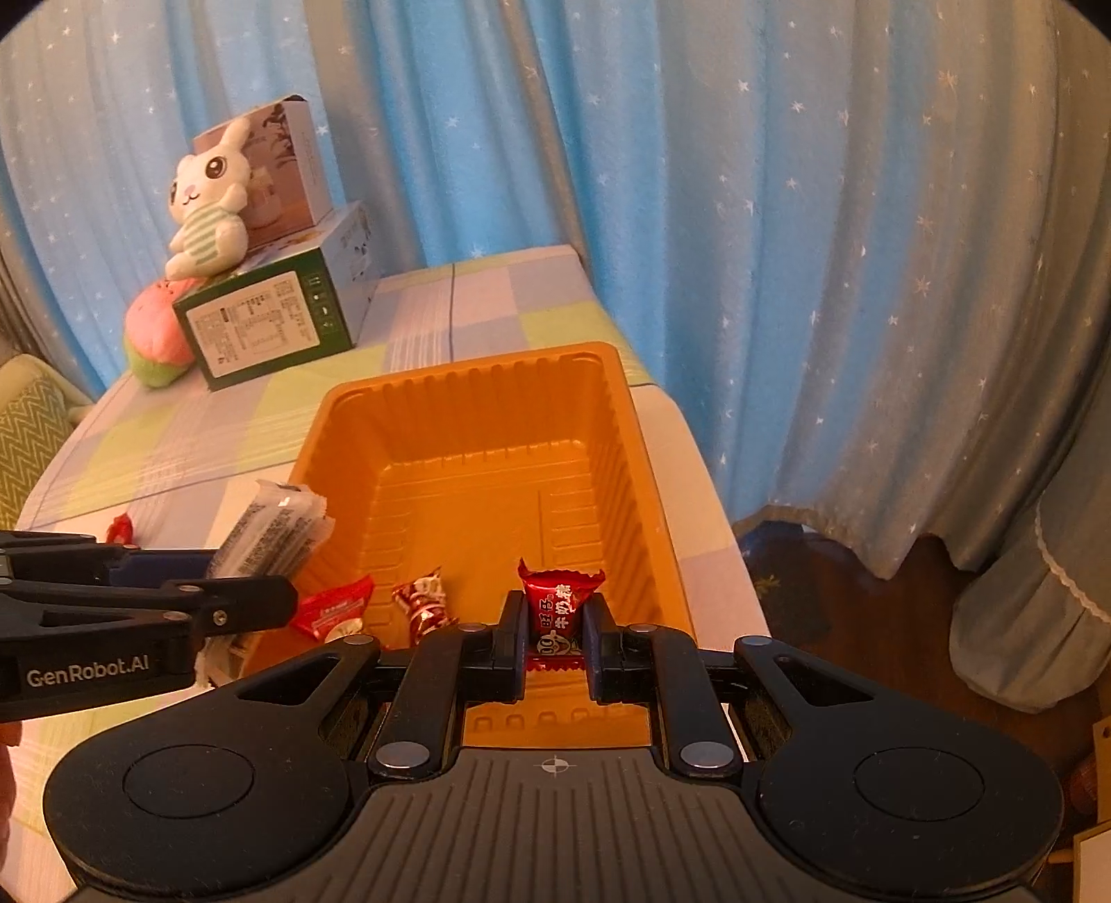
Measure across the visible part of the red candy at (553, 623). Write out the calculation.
Physical size ≈ 2.9 cm
Opposite edges: (546, 669), (562, 570)
Size in pixels = √((562 − 546)² + (669 − 570)²) = 100 px
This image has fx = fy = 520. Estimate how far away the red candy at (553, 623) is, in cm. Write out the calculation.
Depth = focal length × physical size ÷ size in pixels = 520 × 2.9 ÷ 100 = 15.1 cm
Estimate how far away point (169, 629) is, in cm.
10.1
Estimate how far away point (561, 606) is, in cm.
14.2
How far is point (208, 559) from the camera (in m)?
0.18
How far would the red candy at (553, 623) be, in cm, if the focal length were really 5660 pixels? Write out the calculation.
Depth = focal length × physical size ÷ size in pixels = 5660 × 2.9 ÷ 100 = 164.1 cm
